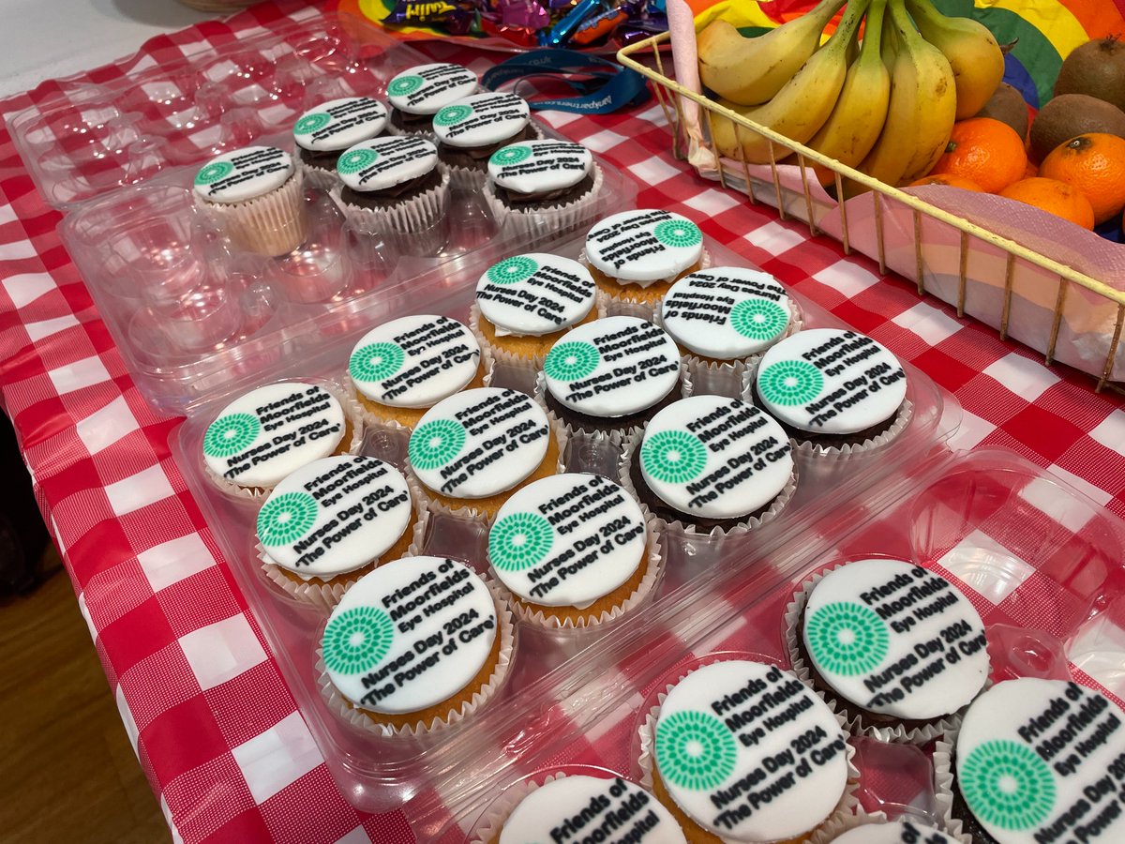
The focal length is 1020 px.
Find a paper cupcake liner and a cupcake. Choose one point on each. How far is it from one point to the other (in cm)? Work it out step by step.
Paper cupcake liner: pixel (451, 714), depth ~ 33.7 cm
Cupcake: pixel (889, 647), depth ~ 33.2 cm
Gap in the image plane ~ 14.5 cm
Depth gap = 33.7 - 33.2 = 0.5 cm
Straight-line distance = sqrt(gap in the image plane**2 + depth gap**2) = sqrt(14.5**2 + 0.5**2) = 14.5 cm
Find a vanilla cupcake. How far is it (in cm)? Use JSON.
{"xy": [255, 199], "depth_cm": 54.2}
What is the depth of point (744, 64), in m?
0.513
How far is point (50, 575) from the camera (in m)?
0.656
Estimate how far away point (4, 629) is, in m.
0.632
